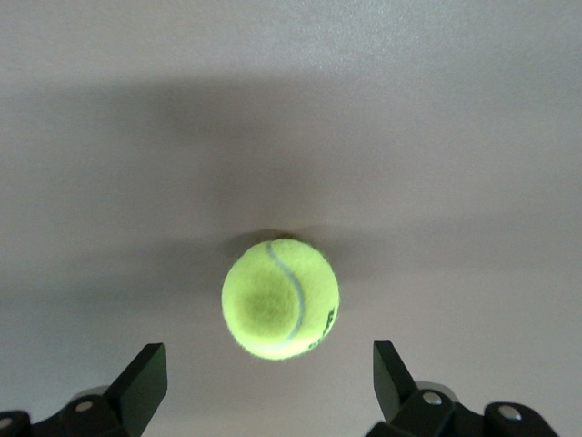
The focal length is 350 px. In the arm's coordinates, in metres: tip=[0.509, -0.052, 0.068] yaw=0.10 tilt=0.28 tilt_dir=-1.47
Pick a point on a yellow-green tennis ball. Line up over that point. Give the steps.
Yellow-green tennis ball: at (279, 289)
Spot straight below the gripper: (271, 324)
Offset right in the image ~ 0.005 m
Offset up in the image ~ 0.017 m
Image right, in the arm's axes = (cos(yaw), sin(yaw)) = (cos(0.10), sin(0.10)) = (0.995, 0.100)
Image up, in the arm's axes = (-sin(yaw), cos(yaw)) = (-0.100, 0.995)
Move = offset right * image right + offset up * image up = 0.005 * (0.995, 0.100) + 0.017 * (-0.100, 0.995) = (0.003, 0.017) m
New position = tip + move = (0.509, -0.052) + (0.003, 0.017) = (0.512, -0.035) m
Length of the move = sqrt(0.003**2 + 0.017**2) = 0.017 m
Lined up before the move (within 0.02 m)? 0.017 < 0.02, so yes
